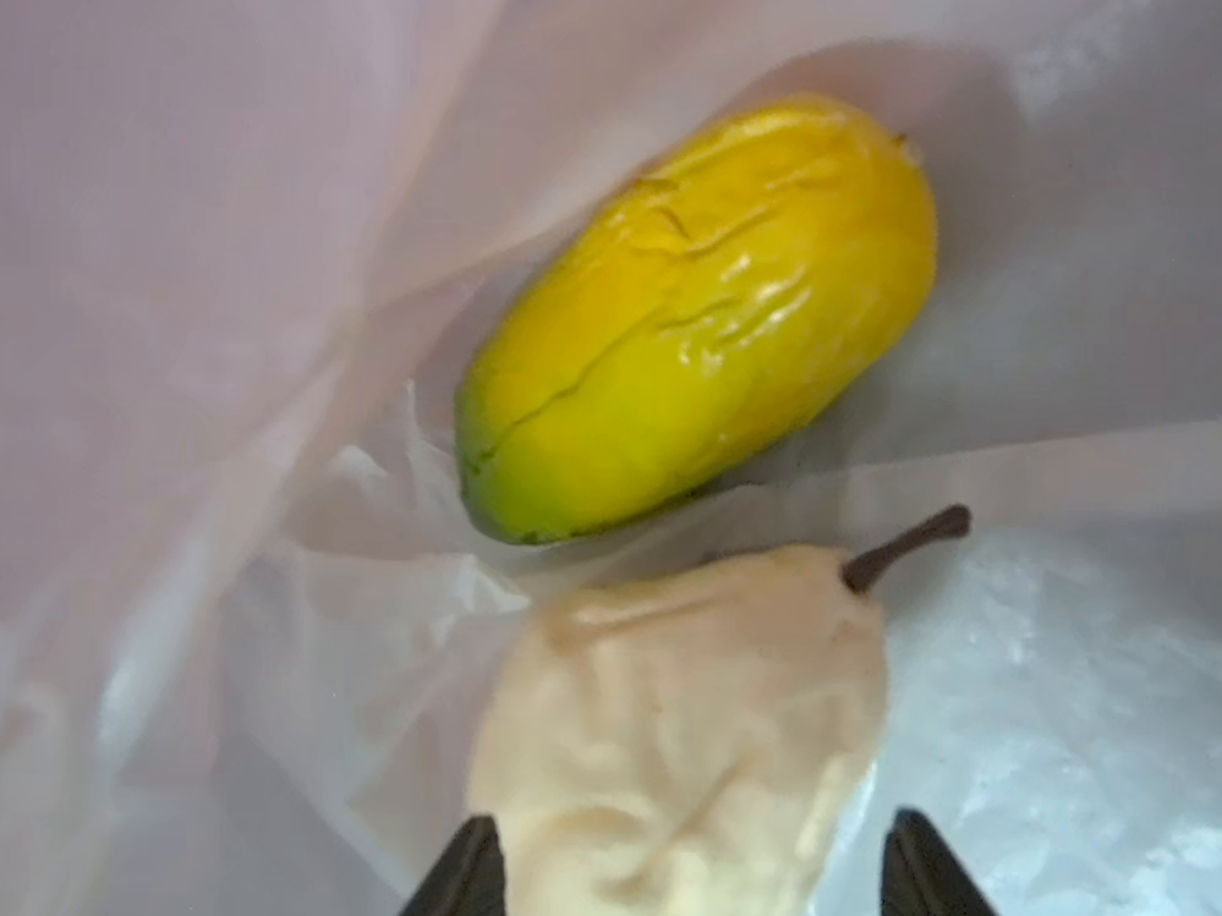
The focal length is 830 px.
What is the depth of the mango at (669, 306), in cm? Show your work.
True span ≈ 4.8 cm
Edges: (595, 214), (776, 439)
Span in pixels = √((776 - 595)² + (439 - 214)²) = 289 px
Depth = focal length · true span / span in pixels = 830 · 4.8 / 289 = 13.8 cm
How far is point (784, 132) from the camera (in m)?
0.128
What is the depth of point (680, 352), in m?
0.129
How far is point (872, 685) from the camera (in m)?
0.132
